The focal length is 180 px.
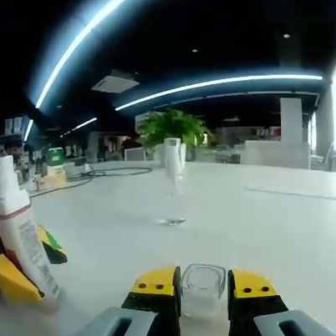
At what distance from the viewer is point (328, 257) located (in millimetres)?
104

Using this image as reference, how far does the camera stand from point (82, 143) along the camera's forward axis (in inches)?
201.63

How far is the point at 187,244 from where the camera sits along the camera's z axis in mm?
184

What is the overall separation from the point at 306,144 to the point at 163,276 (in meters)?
1.183

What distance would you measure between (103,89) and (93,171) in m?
3.730

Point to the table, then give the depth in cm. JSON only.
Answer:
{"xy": [334, 229], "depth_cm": 14.9}

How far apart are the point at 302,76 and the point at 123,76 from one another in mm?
3895

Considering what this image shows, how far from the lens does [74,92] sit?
3919 mm

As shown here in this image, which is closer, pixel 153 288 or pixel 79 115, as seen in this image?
pixel 153 288

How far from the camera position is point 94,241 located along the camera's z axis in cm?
19.8

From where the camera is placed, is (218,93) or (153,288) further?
(218,93)

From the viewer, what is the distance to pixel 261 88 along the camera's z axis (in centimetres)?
379.1

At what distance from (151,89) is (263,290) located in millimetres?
4708

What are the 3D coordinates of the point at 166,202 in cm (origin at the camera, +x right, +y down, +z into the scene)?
(-0.4, 6.9, 35.8)

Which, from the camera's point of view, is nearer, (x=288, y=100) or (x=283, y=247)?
(x=283, y=247)

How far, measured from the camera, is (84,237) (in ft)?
0.686

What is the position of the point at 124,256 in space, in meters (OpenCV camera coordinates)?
(-0.050, 0.090, 0.167)

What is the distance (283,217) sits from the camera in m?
0.225
